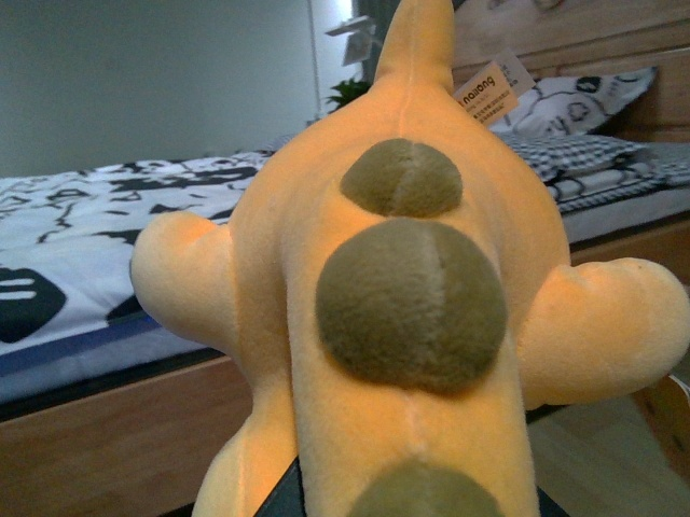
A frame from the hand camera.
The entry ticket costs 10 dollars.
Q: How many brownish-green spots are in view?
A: There are three brownish-green spots in view.
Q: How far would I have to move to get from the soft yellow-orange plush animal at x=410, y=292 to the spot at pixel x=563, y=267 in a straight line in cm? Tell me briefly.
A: Around 9.0 cm, point to point.
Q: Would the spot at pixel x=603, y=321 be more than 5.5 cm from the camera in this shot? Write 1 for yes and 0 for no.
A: 1
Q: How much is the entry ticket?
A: The entry ticket costs 10 dollars.
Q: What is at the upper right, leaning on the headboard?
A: A black-and-white patterned pillow
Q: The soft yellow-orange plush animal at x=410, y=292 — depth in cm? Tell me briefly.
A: Depth: 5.4 cm.
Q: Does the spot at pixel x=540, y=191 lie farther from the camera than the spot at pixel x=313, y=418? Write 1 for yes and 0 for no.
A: 1
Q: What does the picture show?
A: A yellow-orange plush toy with brownish-green spots is held up close to the camera, in front of a wooden bed with black-and-white bedding.
